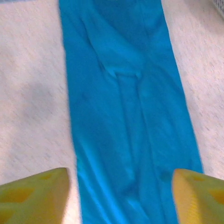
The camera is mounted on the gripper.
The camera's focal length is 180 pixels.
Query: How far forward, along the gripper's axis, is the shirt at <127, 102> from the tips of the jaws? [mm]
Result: 274 millimeters
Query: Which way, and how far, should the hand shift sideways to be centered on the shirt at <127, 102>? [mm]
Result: 13 millimeters right
